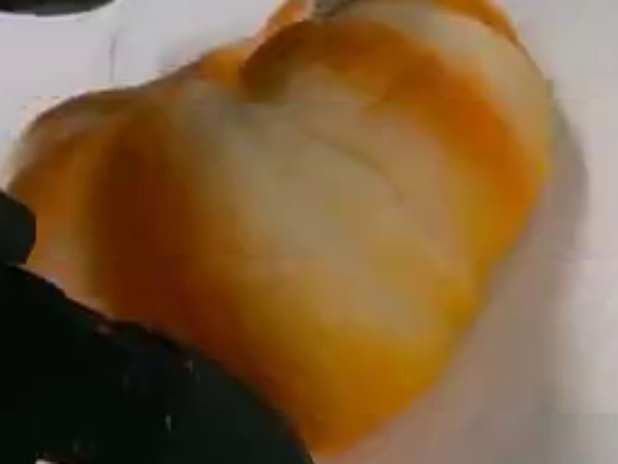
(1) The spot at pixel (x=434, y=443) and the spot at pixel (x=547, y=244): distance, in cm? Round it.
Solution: 4 cm
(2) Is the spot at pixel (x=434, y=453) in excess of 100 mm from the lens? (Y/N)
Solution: Y
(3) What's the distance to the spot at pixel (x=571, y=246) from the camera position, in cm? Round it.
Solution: 17 cm
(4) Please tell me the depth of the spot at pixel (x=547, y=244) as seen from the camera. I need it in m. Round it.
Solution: 0.17 m
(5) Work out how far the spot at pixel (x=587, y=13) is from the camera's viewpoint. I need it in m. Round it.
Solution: 0.20 m
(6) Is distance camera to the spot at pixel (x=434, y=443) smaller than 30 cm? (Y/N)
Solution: Y
